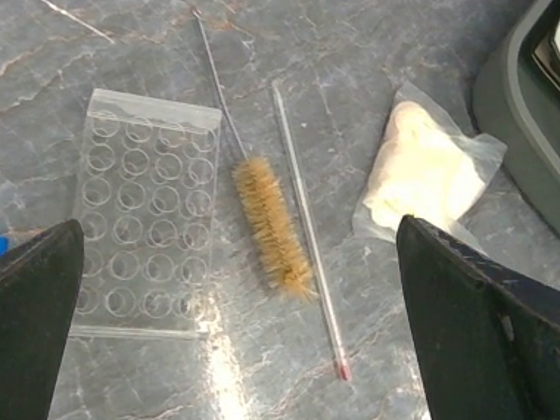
Q1. From this vantage point, how far off is the spot at (369, 177)?
A1. 41.2 cm

Q2. How far from the camera would you say the spot at (208, 171) is?
A2. 36.3 cm

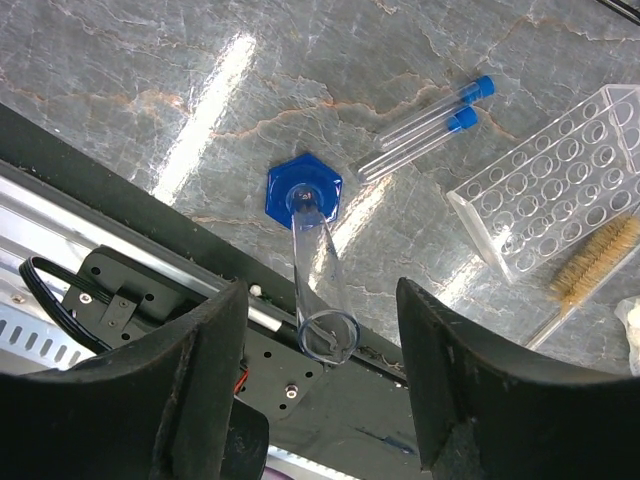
Q3. From this vantage point, how far off is the spot at (195, 87)?
A3. 24.4 cm

Q4. How far from the camera would you say the spot at (214, 107) is?
A4. 24.9 cm

